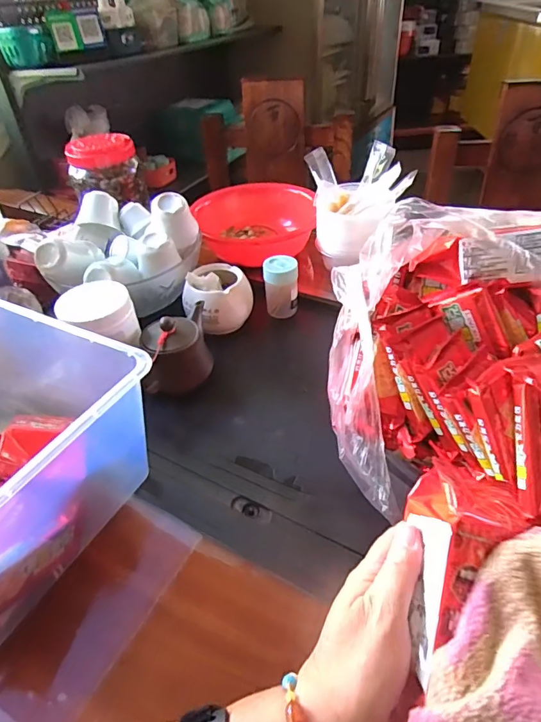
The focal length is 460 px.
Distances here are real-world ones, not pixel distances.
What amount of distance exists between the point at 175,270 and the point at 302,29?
6.541 feet

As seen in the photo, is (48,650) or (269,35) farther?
(269,35)

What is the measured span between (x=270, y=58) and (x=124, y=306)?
2152 mm

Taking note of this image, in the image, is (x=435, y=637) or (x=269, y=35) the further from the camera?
(x=269, y=35)

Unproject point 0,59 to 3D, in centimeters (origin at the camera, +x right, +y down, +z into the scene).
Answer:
(-80.3, -89.5, 137.0)

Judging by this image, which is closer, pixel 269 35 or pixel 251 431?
pixel 251 431

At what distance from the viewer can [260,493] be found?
0.478m

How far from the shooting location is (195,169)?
2.041 metres

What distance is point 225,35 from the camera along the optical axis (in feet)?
5.957

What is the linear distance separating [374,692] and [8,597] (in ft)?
0.904

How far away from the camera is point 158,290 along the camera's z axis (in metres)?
0.642

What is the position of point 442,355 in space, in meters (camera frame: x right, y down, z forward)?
(0.140, -0.004, 0.374)

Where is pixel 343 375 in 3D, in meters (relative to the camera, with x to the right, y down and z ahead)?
(0.064, 0.013, 0.401)

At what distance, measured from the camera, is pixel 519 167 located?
3.601ft

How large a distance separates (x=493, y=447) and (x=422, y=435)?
0.074 m

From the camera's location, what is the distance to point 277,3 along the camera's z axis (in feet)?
6.746

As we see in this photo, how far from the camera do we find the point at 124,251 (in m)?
0.697

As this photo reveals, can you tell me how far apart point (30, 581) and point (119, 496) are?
0.330 ft

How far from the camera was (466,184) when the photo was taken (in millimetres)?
1327

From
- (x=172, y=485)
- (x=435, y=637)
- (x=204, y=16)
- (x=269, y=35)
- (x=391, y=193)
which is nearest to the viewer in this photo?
(x=435, y=637)

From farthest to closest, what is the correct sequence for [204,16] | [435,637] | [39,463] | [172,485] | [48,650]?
[204,16]
[172,485]
[48,650]
[39,463]
[435,637]

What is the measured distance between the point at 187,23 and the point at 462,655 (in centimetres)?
195.6

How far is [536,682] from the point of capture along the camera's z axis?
22.1 cm
